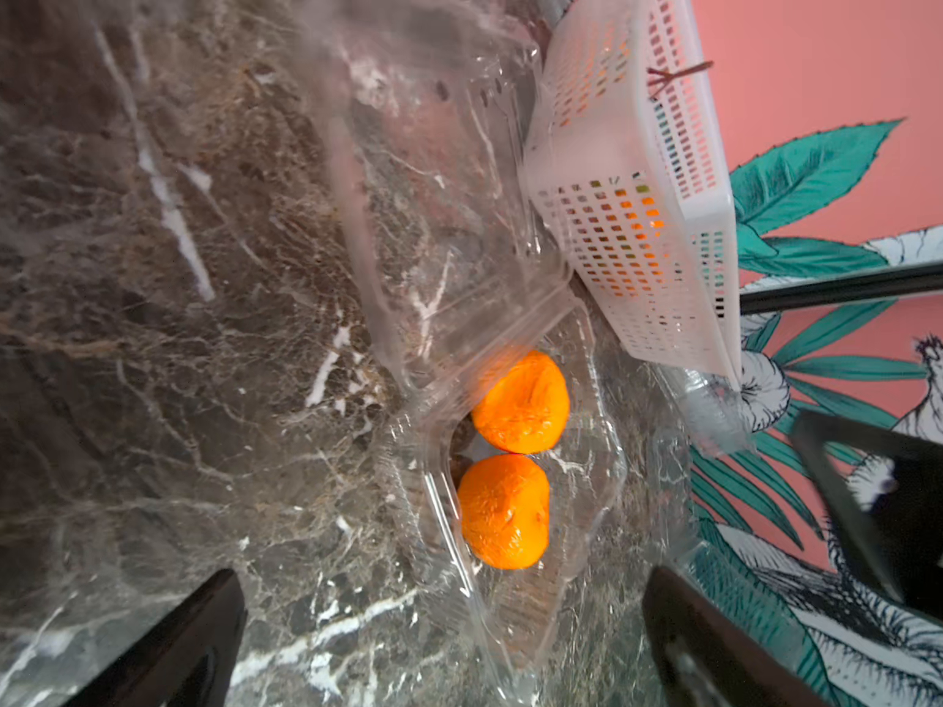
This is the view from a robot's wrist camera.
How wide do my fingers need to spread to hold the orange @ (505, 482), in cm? 4.7 centimeters
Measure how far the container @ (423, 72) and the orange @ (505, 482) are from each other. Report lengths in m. 0.231 meters
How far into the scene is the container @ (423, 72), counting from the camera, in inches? 9.9 inches
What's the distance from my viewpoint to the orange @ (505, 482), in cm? 21.5 centimeters
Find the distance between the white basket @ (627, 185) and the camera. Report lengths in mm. 266 millimeters
